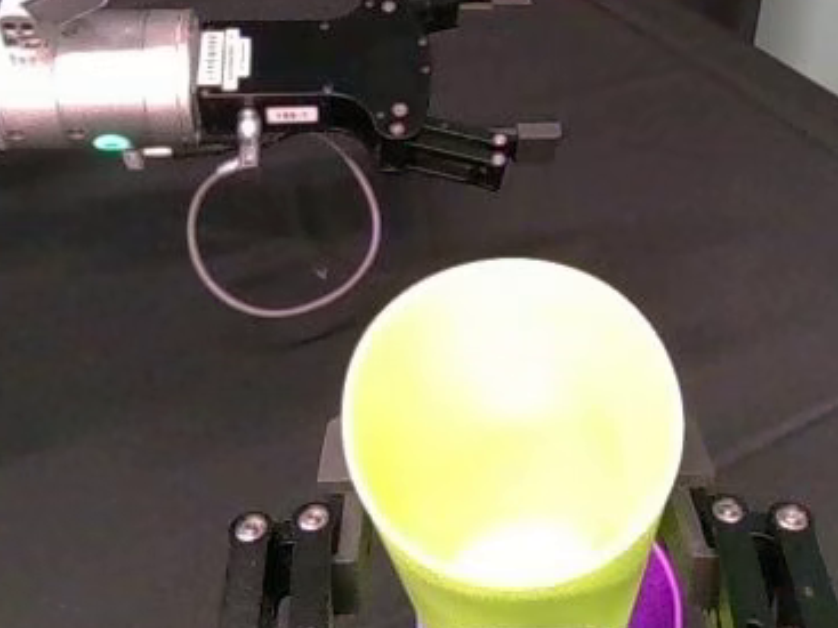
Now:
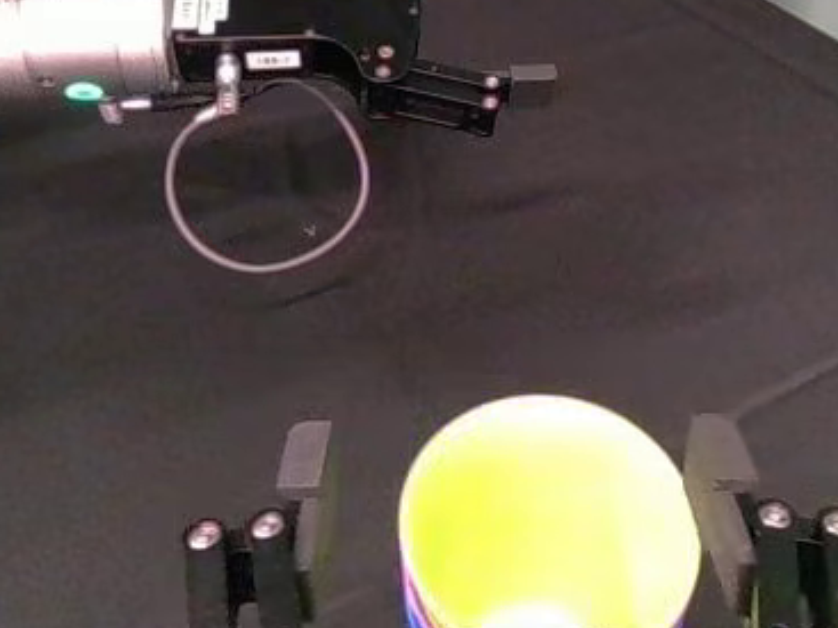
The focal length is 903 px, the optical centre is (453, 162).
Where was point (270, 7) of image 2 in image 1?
[289, 65]
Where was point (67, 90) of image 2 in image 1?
[95, 141]
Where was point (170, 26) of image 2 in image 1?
[195, 82]
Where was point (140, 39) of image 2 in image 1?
[167, 94]
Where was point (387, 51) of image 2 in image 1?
[400, 109]
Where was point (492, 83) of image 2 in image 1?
[500, 140]
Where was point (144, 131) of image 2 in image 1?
[163, 174]
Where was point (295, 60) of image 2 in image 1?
[313, 115]
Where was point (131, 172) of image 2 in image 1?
[148, 213]
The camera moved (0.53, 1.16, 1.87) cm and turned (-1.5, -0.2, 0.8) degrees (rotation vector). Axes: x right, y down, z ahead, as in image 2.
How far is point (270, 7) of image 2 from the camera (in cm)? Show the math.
Same point in image 1: (289, 65)
Lens distortion: small
Corrected for the turn = (289, 65) rotated by (1.5, 0.2, -0.8) degrees = (290, 43)
Disparity in y = 43 - 7 = 36 px
Pixels from centre = 43 - 162 = -119 px
Depth = (focal length · move down - pixels from centre · move ahead) / disparity = (903 · 1.16 - (-119) · 1.87) / 36 = (1047.48 - (-222.53)) / 36 = 1270.01 / 36 = 35.3 cm
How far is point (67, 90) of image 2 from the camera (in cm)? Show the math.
Same point in image 1: (95, 141)
Lens distortion: small
Corrected for the turn = (95, 141) rotated by (1.5, 0.2, -0.8) degrees = (98, 122)
Disparity in y = 122 - 90 = 32 px
Pixels from centre = 122 - 162 = -40 px
Depth = (focal length · move down - pixels from centre · move ahead) / disparity = (903 · 1.16 - (-40) · 1.87) / 32 = (1047.48 - (-74.8)) / 32 = 1122.28 / 32 = 35.1 cm
